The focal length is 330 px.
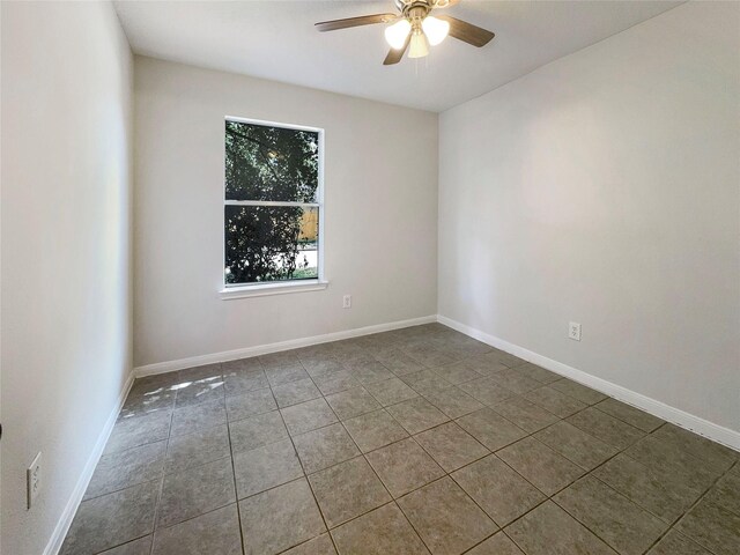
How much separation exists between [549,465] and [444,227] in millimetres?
2788

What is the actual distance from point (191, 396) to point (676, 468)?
2997 millimetres

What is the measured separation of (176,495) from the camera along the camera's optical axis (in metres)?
1.52

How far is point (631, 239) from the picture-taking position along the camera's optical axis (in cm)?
227

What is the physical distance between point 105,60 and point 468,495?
3002mm

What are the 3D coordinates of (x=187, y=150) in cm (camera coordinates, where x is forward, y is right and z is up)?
(274, -152, 106)

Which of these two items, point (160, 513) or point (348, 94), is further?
point (348, 94)

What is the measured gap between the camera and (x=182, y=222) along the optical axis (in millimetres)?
2770

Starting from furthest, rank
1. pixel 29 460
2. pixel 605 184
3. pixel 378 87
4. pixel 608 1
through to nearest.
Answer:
1. pixel 378 87
2. pixel 605 184
3. pixel 608 1
4. pixel 29 460

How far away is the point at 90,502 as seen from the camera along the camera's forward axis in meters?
1.48

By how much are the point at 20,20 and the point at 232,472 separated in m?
1.95

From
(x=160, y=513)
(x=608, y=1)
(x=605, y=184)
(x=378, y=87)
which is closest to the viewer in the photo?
(x=160, y=513)

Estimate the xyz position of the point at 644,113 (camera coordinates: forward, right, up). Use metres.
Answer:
(2.15, 1.81, 1.08)

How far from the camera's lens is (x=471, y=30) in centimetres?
184

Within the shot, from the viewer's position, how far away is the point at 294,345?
3.32 metres

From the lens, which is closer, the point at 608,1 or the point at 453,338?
the point at 608,1

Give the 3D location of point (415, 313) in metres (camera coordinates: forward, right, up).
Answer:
(4.05, 0.56, -0.45)

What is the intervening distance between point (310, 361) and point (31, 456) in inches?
79.1

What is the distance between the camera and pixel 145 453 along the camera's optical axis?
1803mm

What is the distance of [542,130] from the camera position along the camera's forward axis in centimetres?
279

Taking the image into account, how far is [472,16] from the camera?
6.81 feet

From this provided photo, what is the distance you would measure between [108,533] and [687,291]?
324 cm

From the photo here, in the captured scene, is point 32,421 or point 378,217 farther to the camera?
point 378,217
